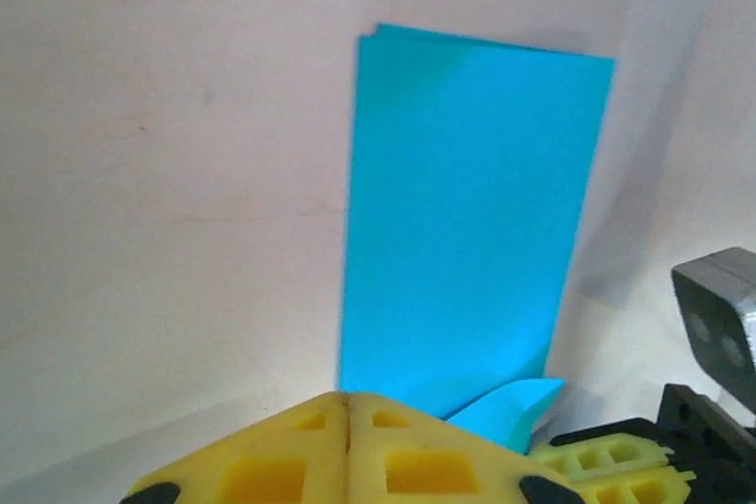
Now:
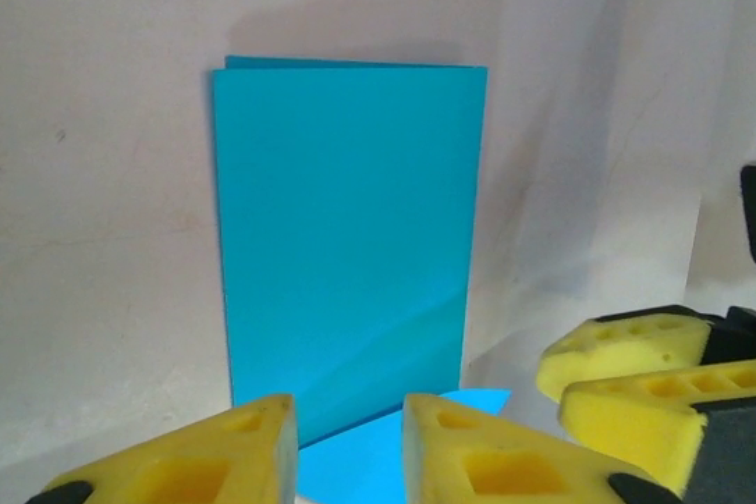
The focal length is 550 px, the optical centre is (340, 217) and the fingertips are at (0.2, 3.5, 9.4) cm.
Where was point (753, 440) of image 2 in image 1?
out of view
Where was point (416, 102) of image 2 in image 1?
[546, 91]
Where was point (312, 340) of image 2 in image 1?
[416, 334]
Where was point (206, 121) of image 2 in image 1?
[349, 93]
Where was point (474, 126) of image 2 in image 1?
[592, 121]
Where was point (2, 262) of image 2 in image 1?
[135, 235]
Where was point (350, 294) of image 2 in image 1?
[457, 289]
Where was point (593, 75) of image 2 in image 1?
[701, 79]
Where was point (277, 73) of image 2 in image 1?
[423, 46]
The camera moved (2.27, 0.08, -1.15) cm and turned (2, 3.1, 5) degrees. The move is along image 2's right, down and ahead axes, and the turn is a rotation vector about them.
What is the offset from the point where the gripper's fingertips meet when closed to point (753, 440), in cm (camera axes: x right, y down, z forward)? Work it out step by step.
In image 1: out of view, so can't triangulate
Depth ≈ 15.0 cm
Right of the camera ≈ 11.4 cm
Down from the camera ≈ 6.2 cm
From the fingertips = (right, down, depth) - fingertips = (11.4, 6.2, 15.0) - (0.2, 3.5, 9.4) = (11.2, 2.7, 5.6) cm
Would the fingertips close on that exact spot? no
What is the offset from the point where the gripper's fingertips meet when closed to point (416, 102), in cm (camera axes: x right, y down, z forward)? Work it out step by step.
In image 1: (546, 91)
Lens distortion: small
Without the rotation = (546, 91) rotated by (-2, -3.1, -5) degrees = (501, 97)
Shift in x = 501 - 416 = 85 px
Pixels from centre = 501 - 340 = 161 px
Depth = (focal length × move right - pixels from centre × move ahead) / shift = (550 × 2.27 - 161 × (-1.15)) / 85 = (1248.5 - (-185.15)) / 85 = 1433.65 / 85 = 16.9 cm
Right of the camera = (x - centre x) × depth / focal length = (416 - 340) × 16.9 / 550 = 2.3 cm
Down from the camera = (y - centre y) × depth / focal length = (102 - 217) × 16.9 / 550 = -3.5 cm
From the fingertips = (right, down, depth) - fingertips = (2.3, -3.5, 16.9) - (0.2, 3.5, 9.4) = (2.1, -7.0, 7.5) cm
Would the fingertips close on that exact spot? no
